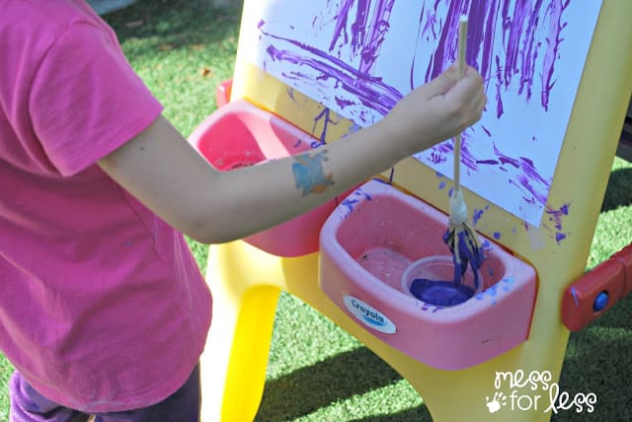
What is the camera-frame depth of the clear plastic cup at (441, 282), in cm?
126.1
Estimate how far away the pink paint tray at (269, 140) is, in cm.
141.4
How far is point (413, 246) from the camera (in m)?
1.213
